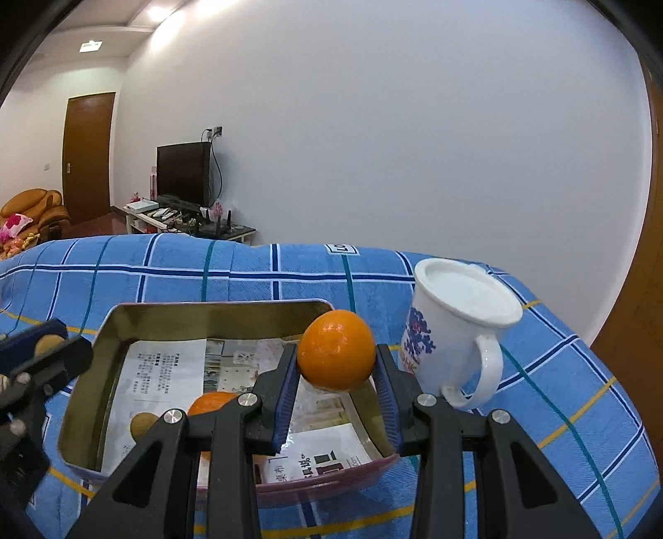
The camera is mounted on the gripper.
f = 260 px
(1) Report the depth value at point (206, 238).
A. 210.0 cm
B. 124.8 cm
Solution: B
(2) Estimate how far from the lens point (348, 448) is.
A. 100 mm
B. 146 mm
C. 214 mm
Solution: B
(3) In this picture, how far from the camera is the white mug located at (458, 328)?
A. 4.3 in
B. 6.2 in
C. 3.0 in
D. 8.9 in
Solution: B
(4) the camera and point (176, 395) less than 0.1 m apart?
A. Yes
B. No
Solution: B
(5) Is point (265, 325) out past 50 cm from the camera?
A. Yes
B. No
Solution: B
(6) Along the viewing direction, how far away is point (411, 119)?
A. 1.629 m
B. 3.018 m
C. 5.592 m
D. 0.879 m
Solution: D
